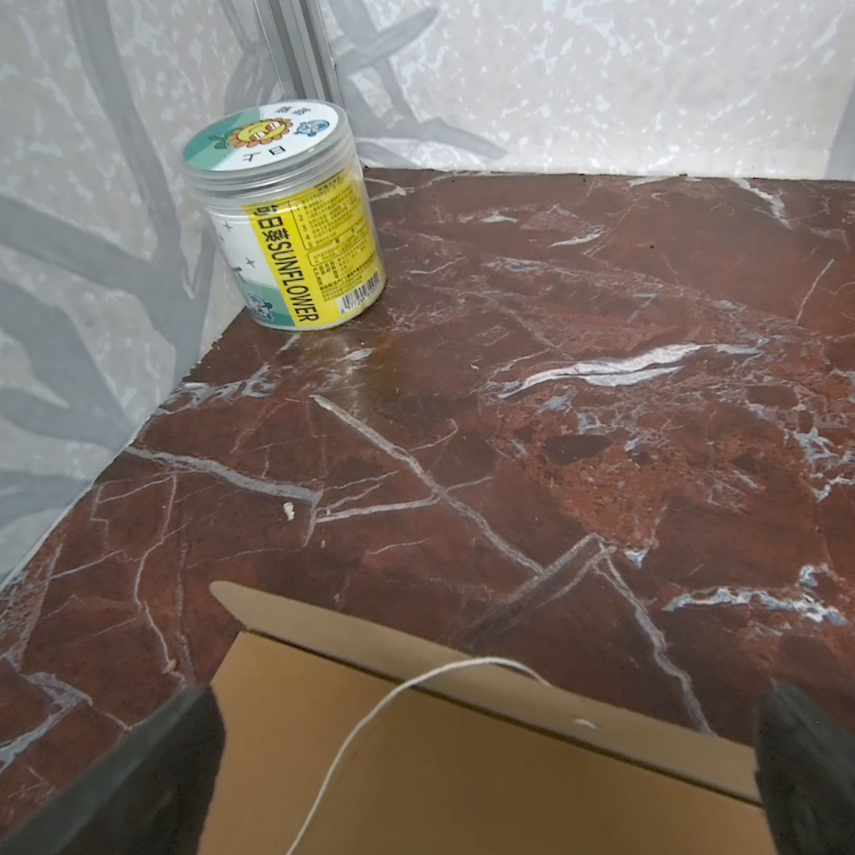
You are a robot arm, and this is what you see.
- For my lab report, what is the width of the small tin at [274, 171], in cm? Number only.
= 7.5
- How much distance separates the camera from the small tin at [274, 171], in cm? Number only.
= 24.0
